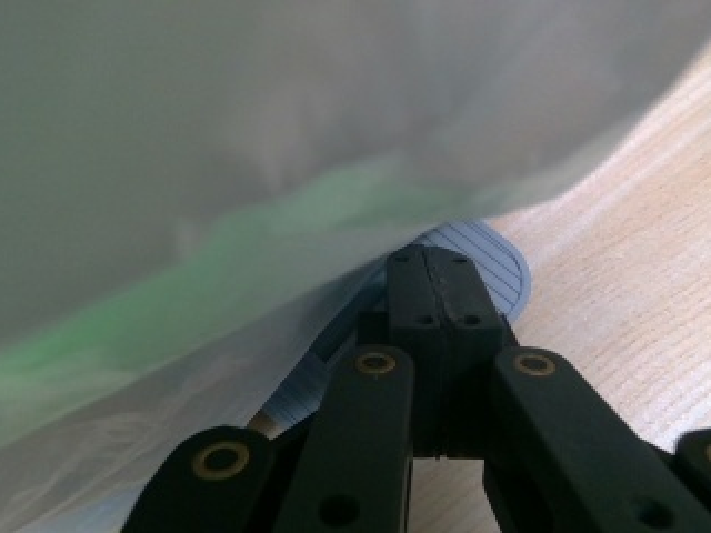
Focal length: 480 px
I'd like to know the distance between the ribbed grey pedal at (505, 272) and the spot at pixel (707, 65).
about 10.4 cm
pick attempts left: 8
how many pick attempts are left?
there are 8 pick attempts left.
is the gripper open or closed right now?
the gripper looks closed, with its fingertips together.
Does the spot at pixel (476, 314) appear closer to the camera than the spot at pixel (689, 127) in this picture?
yes
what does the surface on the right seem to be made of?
it looks like light wood with a visible grain.
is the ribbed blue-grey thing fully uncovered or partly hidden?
it's partly hidden.
